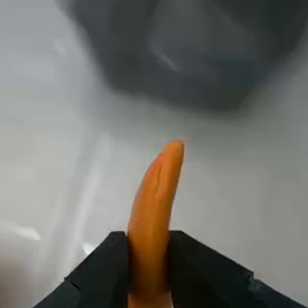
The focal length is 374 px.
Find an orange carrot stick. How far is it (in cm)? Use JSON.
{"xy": [152, 224], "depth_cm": 9.9}
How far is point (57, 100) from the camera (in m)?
0.28
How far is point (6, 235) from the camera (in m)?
0.26
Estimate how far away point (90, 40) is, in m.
0.29
